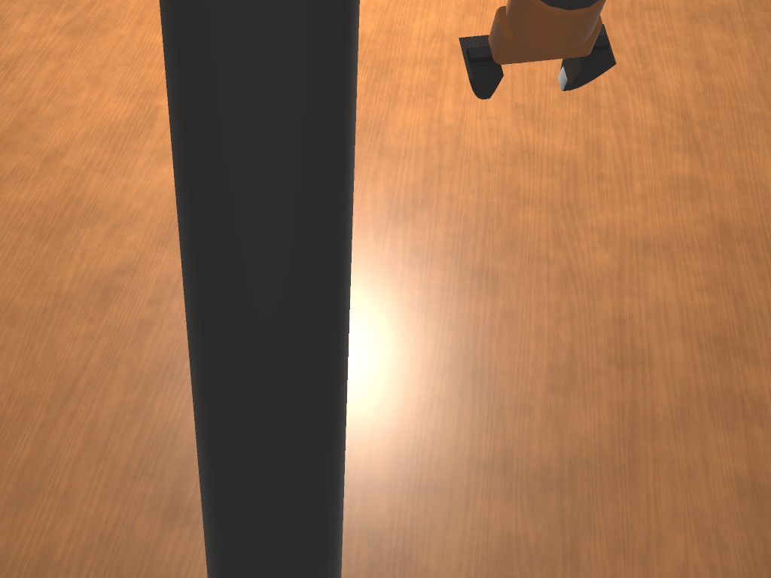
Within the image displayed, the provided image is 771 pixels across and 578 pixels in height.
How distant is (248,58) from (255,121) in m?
0.020

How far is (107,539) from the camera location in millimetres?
902

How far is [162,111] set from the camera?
1391 mm

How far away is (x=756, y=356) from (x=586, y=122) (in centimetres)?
43.8

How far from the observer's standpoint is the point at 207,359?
375mm

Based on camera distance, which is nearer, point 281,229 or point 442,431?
point 281,229

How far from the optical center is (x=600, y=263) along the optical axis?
1167 mm

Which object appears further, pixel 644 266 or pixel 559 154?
pixel 559 154

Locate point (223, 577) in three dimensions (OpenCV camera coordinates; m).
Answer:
(-0.069, 0.124, 0.445)

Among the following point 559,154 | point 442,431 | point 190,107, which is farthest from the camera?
point 559,154

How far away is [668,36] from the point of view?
1535mm

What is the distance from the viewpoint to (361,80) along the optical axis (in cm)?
144.7

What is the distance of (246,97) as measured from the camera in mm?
308

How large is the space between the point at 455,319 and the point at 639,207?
0.297m

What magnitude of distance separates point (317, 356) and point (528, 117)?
105.7 cm

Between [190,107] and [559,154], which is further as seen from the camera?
[559,154]

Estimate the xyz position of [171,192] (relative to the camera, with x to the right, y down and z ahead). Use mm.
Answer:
(-260, -117, 1261)

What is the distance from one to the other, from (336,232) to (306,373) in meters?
0.057

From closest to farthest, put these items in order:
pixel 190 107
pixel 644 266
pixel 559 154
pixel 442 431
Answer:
1. pixel 190 107
2. pixel 442 431
3. pixel 644 266
4. pixel 559 154

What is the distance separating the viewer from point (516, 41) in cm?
74.1

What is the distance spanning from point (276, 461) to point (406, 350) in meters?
0.675

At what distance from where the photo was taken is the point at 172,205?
1.243 m

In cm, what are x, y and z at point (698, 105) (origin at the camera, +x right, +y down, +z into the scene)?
(42.2, -24.7, 140.0)
